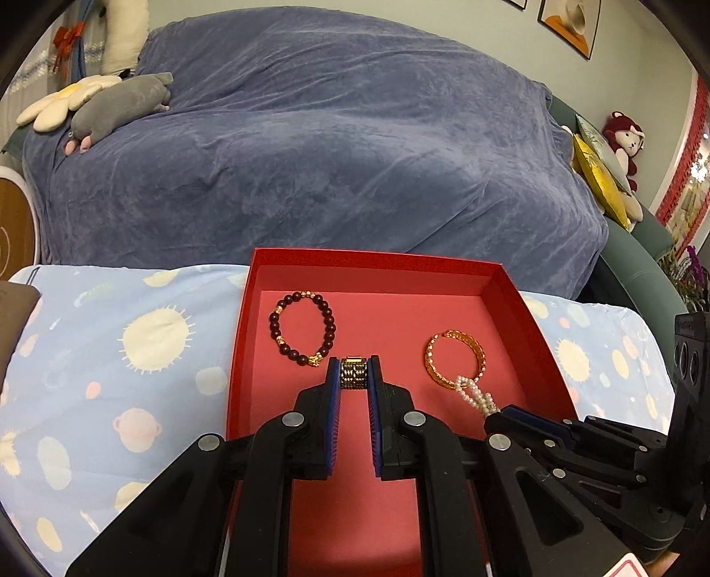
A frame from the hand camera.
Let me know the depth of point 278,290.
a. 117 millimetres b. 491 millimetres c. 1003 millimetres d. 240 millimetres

d.

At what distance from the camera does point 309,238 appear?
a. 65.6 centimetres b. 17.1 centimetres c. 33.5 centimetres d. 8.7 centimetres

a.

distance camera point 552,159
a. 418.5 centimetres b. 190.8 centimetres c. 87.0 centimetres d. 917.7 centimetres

c.

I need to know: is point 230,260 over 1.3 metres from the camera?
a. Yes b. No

b.

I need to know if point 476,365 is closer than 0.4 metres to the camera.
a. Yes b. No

a.

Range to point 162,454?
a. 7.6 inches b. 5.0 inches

b.

